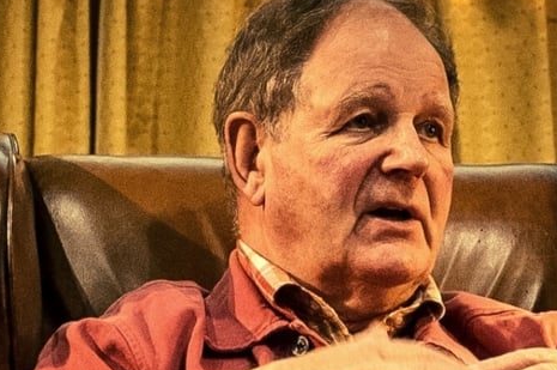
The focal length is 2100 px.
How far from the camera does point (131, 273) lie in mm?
2602

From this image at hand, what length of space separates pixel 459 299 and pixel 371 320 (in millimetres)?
227

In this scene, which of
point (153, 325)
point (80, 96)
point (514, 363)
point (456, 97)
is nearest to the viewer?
point (514, 363)

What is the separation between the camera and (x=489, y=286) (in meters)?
2.83

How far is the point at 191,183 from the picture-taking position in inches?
108

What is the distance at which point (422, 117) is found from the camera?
7.59ft

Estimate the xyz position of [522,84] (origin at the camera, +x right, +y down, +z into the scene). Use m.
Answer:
(0.45, -0.19, 3.90)

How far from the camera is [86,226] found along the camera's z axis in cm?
260

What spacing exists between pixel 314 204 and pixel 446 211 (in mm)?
185

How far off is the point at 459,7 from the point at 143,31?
602mm

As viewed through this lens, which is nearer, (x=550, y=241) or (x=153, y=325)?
(x=153, y=325)

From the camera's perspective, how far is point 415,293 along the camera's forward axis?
238 centimetres

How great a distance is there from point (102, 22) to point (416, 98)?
4.85 ft

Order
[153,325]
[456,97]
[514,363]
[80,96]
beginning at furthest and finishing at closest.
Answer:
[80,96], [456,97], [153,325], [514,363]

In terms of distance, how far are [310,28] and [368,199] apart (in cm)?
23

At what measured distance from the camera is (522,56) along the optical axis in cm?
390

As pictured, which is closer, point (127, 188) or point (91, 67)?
point (127, 188)

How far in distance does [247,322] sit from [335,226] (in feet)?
0.45

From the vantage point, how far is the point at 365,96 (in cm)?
223

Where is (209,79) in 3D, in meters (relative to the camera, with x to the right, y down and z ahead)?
(-0.12, -0.18, 3.68)

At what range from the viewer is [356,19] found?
232 centimetres

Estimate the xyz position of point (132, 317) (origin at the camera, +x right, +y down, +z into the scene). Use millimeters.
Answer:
(-152, 139, 2192)
